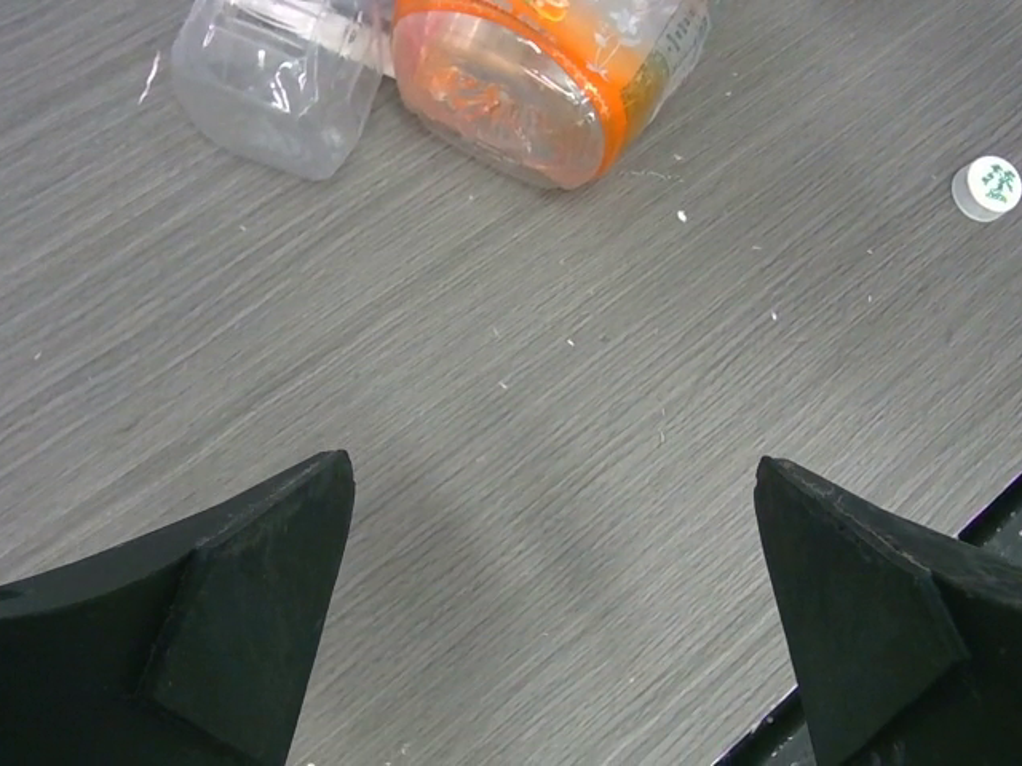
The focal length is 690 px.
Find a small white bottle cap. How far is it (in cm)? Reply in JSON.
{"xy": [989, 190], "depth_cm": 33.2}
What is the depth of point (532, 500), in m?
0.285
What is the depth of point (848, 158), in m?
0.337
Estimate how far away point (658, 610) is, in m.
0.284
